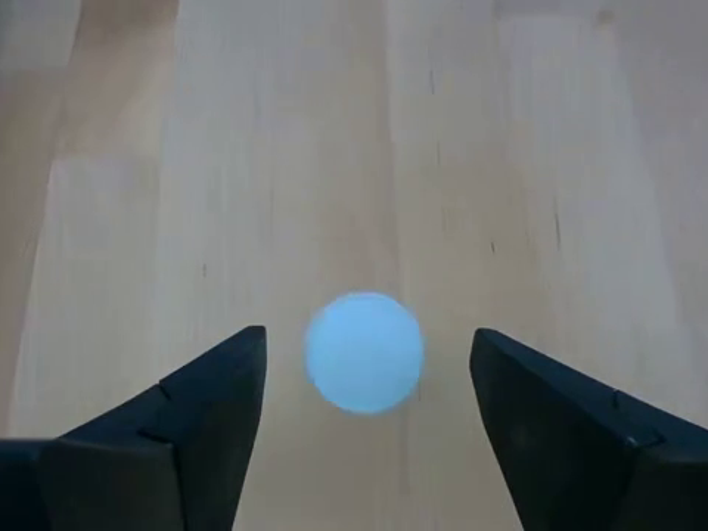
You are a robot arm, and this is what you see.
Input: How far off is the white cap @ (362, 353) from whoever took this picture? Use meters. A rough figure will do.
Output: About 0.10 m.
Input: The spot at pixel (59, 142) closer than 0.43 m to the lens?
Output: Yes.
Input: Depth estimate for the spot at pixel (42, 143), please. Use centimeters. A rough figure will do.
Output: About 19 cm from the camera.
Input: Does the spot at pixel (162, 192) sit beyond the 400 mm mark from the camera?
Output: No.
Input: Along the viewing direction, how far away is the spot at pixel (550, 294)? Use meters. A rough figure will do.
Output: It's 0.17 m away.
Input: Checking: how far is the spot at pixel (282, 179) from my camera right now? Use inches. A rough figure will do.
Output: It's about 7 in away.
